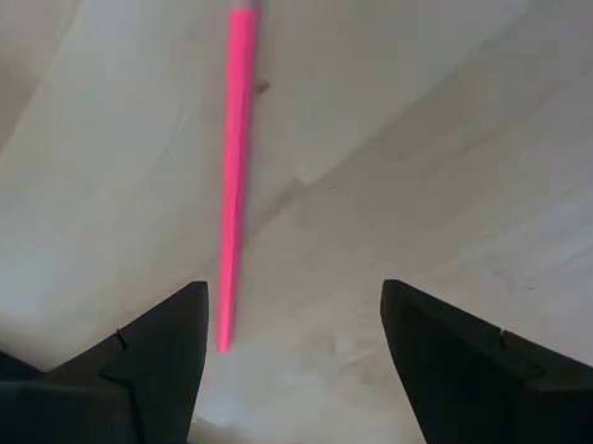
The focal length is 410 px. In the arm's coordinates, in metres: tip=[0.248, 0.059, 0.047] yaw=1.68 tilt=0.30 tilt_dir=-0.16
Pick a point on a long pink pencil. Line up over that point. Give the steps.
Long pink pencil: pixel (236, 118)
Where the gripper would land: (299, 191)
Error right in the picture: about -0.023 m
Error up in the picture: about 0.029 m
Picture right, in the arm's axes = (cos(yaw), sin(yaw)) = (cos(1.68), sin(1.68)) = (-0.109, 0.994)
Picture up, in the arm's axes = (-sin(yaw), cos(yaw)) = (-0.994, -0.109)
Move = error right * picture right + error up * picture up = -0.023 * (-0.109, 0.994) + 0.029 * (-0.994, -0.109) = (-0.026, -0.026) m
New position = tip + move = (0.248, 0.059) + (-0.026, -0.026) = (0.222, 0.033) m
Distance to move = sqrt((-0.026)^2 + (-0.026)^2) = 0.037 m
Lined up before the move (within 0.02 m)? 0.037 >= 0.02, so no
